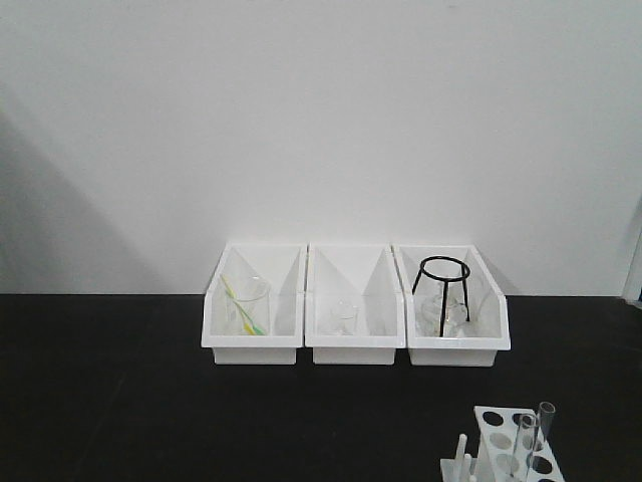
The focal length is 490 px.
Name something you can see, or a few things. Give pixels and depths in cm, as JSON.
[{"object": "large clear glass beaker", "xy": [246, 298], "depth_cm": 95.7}, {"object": "yellow green stirring stick", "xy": [249, 326], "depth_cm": 87.2}, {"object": "small clear glass beaker", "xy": [345, 302], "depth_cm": 95.6}]
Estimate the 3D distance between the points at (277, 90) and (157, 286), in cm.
45.1
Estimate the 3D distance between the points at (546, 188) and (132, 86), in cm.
75.0
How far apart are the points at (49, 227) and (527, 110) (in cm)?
88.9
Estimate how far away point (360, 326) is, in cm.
87.6
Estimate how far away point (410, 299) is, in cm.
77.6
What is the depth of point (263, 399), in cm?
73.6
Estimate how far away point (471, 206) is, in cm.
90.9
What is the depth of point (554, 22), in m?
0.78
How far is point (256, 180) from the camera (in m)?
0.89
